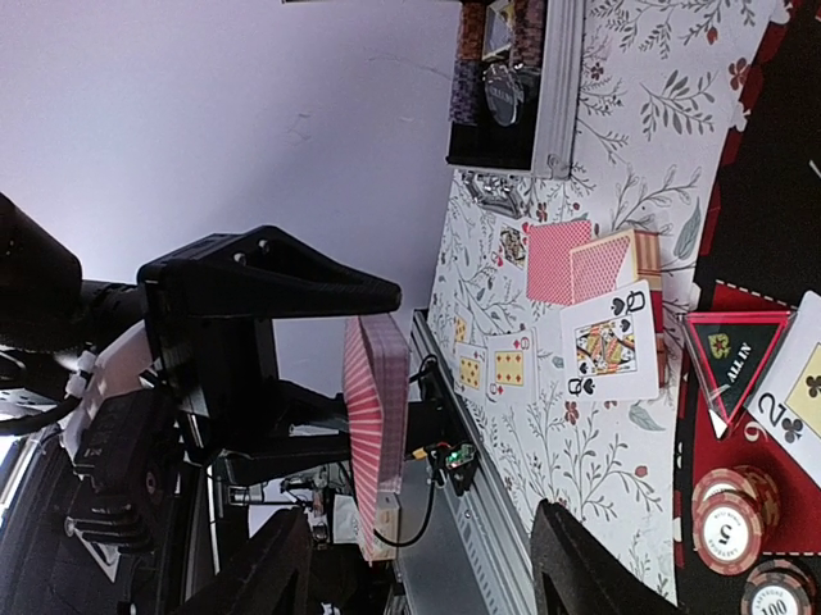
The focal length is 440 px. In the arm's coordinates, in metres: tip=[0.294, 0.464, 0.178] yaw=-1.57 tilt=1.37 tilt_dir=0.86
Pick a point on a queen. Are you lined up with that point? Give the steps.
Queen: pixel (604, 345)
Going straight down, the gripper lands at: (786, 443)
Gap right in the picture ≈ -0.103 m
Gap up in the picture ≈ 0.063 m
Picture right, in the arm's axes = (cos(yaw), sin(yaw)) = (cos(-1.57), sin(-1.57)) = (0.001, -1.000)
Picture up, in the arm's axes = (-sin(yaw), cos(yaw)) = (1.000, 0.001)
Move = gap right × picture right + gap up × picture up = -0.103 × (0.001, -1.000) + 0.063 × (1.000, 0.001) = (0.063, 0.103) m
Goal = tip + move = (0.294, 0.464) + (0.063, 0.103) = (0.357, 0.567) m
Distance to move = √(0.063² + 0.103²) = 0.121 m
Lined up (within 0.02 m)? 0.121 ≥ 0.02, so no
